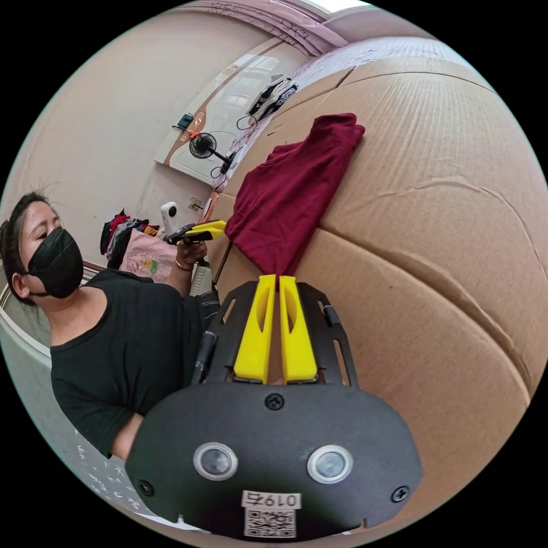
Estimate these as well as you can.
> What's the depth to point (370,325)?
14.6 cm.
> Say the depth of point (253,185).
40.9 cm.
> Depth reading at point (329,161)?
20.8 cm.
